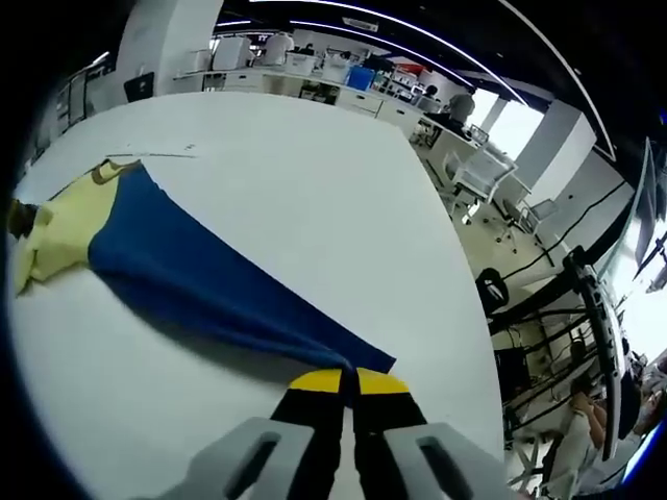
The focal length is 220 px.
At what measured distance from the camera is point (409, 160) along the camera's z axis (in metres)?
0.491

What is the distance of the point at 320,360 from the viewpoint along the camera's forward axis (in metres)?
0.118

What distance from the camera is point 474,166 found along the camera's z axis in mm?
1647

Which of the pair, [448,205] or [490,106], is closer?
[448,205]

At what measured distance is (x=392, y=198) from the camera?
336 millimetres

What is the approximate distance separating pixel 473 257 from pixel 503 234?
4.230ft

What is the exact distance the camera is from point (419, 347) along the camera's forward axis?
0.619 ft

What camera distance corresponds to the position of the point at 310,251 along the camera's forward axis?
8.60 inches

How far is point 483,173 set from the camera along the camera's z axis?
5.527ft

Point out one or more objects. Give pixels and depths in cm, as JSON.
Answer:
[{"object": "garment", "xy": [188, 281], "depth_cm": 14.1}]

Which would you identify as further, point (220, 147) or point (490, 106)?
point (490, 106)

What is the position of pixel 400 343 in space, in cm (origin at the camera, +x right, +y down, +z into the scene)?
(5.0, 6.9, 18.6)

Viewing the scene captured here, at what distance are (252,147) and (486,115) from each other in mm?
5990

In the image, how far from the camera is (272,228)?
22.1 centimetres

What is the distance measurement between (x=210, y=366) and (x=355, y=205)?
253mm

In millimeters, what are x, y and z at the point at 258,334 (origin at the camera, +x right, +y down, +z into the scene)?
(-57, 45, 132)

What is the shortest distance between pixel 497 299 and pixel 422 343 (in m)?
1.285

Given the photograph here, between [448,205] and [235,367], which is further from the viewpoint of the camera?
[448,205]
